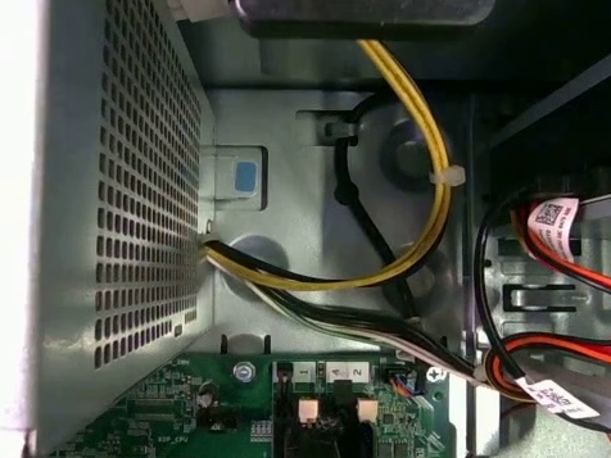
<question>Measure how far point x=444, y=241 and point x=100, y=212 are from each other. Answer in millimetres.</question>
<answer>About 162mm</answer>
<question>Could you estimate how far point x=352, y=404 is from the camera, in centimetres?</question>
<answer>About 18.5cm</answer>
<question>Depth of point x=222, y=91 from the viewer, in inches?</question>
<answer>About 8.5in</answer>
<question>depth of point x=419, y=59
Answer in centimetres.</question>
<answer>About 18.4cm</answer>
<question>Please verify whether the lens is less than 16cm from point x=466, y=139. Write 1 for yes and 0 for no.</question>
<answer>0</answer>
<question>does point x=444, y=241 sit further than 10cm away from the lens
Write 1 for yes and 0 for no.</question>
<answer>1</answer>
